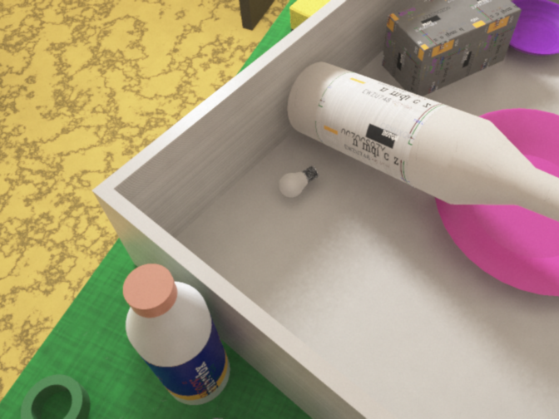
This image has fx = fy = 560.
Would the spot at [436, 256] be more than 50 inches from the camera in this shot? Nope
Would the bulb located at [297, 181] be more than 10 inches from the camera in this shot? Yep
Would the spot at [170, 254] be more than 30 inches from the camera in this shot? Nope
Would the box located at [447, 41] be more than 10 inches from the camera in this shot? Yep
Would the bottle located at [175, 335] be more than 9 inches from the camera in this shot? Yep
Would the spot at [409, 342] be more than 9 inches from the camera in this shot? Yep
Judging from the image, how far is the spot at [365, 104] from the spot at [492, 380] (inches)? 10.1
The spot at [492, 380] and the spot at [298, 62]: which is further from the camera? spot at [298, 62]
